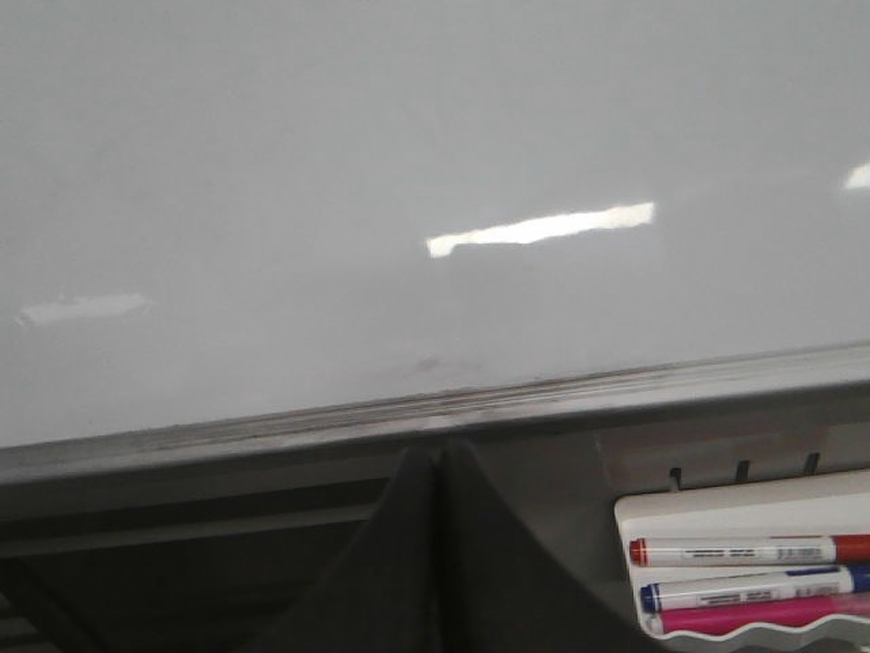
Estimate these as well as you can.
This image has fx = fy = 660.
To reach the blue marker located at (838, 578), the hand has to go right.
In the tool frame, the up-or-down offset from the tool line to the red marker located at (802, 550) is 19.5 centimetres down.
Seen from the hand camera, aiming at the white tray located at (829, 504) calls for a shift down.
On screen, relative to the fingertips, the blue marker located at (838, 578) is lower.
